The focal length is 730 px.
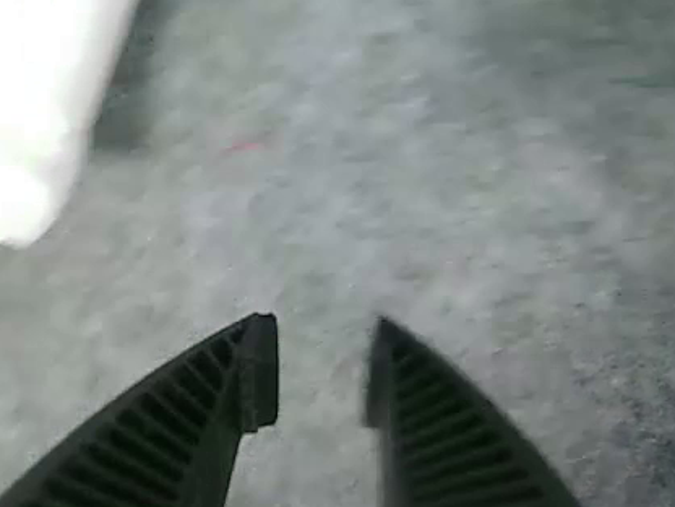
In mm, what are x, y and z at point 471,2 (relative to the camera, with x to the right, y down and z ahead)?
(34, -63, 182)

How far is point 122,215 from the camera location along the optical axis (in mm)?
207

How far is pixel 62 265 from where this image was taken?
0.702 feet

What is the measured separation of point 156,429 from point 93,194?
0.119m

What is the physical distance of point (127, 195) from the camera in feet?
0.670

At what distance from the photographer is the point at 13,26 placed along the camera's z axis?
7.10 inches

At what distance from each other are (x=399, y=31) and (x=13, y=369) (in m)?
0.156

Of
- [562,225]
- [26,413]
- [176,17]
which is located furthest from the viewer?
[26,413]

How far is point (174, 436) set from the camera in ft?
0.331

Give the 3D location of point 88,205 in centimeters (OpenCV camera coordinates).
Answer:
(-7.0, -1.4, 20.6)

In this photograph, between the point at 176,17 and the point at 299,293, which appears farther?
the point at 299,293

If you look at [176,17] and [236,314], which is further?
[236,314]

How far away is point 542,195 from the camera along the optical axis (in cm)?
20.4

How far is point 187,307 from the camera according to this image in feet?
0.722

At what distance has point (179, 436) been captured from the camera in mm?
103

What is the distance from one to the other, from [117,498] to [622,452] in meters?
0.198

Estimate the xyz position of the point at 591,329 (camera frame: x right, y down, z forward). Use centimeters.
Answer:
(7.6, 2.3, 22.3)

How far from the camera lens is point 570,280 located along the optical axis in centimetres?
21.6

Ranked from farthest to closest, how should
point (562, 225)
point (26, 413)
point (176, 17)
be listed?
point (26, 413) > point (562, 225) > point (176, 17)

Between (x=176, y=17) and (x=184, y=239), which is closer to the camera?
(x=176, y=17)

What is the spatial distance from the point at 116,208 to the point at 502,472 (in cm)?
14.5

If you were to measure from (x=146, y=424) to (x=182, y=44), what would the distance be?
115mm
